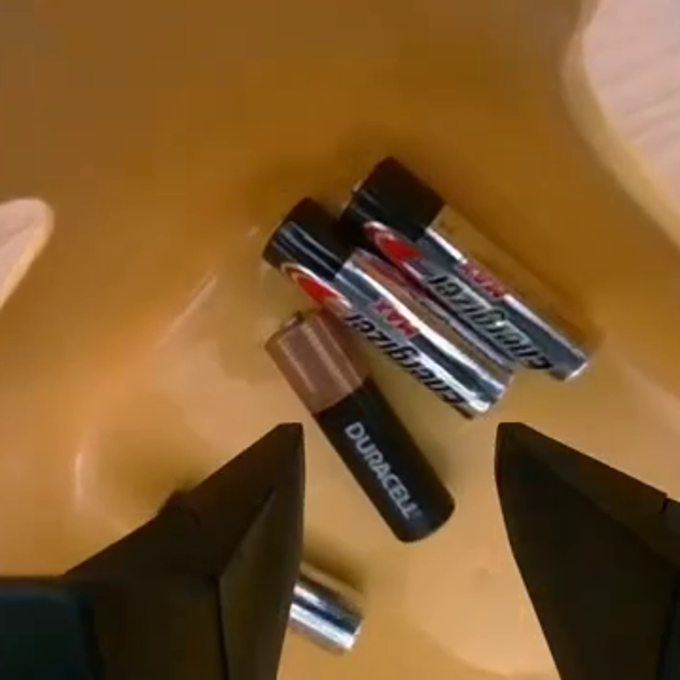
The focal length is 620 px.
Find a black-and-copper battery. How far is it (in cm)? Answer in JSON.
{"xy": [309, 349], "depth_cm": 11.8}
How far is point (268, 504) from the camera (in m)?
0.078
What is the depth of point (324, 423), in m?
0.120
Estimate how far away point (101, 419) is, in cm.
13.7
